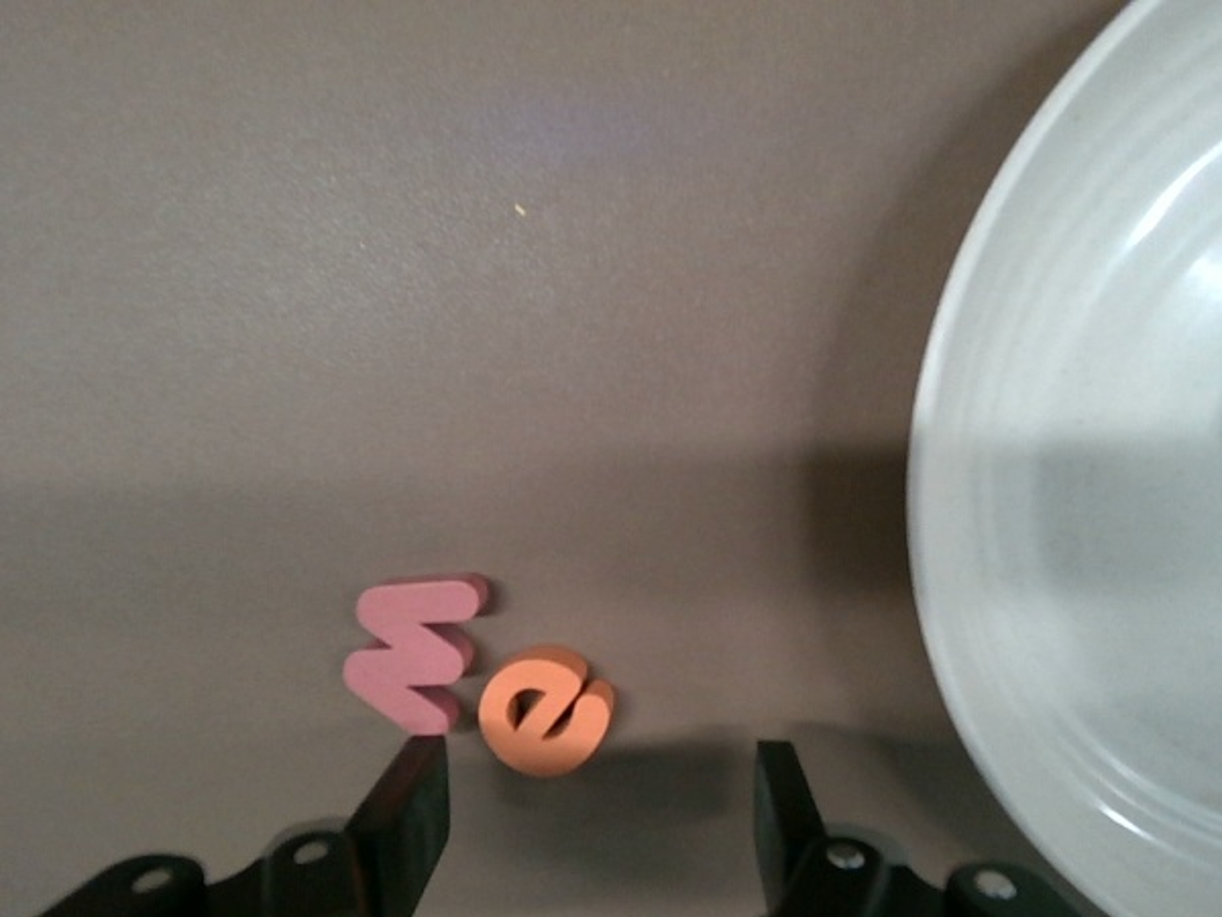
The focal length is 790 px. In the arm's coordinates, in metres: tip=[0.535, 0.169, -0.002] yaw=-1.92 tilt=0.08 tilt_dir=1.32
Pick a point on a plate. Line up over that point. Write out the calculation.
Plate: at (1106, 514)
Where the gripper would land: (607, 768)
Error right in the picture ≈ 0.097 m
Error up in the picture ≈ 0.056 m
Picture right, in the arm's axes = (cos(yaw), sin(yaw)) = (cos(-1.92), sin(-1.92)) = (-0.342, -0.940)
Picture up, in the arm's axes = (-sin(yaw), cos(yaw)) = (0.940, -0.342)
Move = error right * picture right + error up * picture up = 0.097 * (-0.342, -0.940) + 0.056 * (0.940, -0.342) = (0.019, -0.110) m
Goal = tip + move = (0.535, 0.169) + (0.019, -0.110) = (0.554, 0.059) m
Distance to move = sqrt(0.019^2 + (-0.110)^2) = 0.112 m
Lined up already (within 0.02 m)? 0.112 >= 0.02, so no
